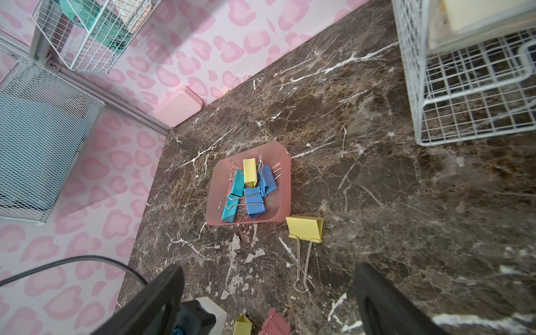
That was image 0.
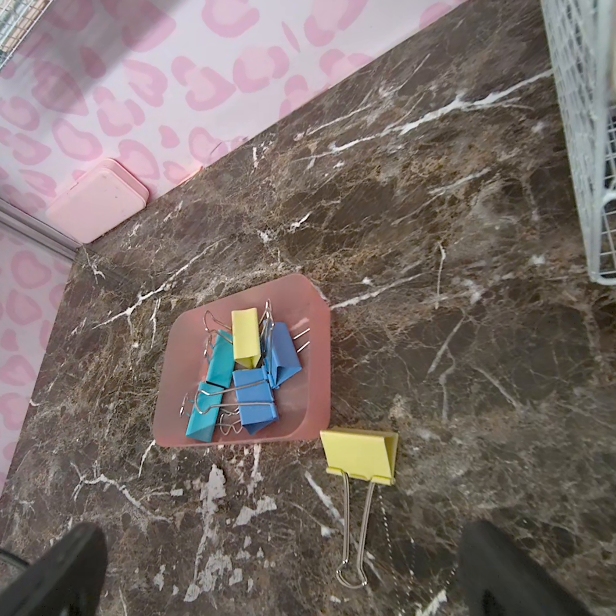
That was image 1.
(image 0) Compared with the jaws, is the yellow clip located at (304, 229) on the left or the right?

right

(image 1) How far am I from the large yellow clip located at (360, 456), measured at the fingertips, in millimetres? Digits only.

192

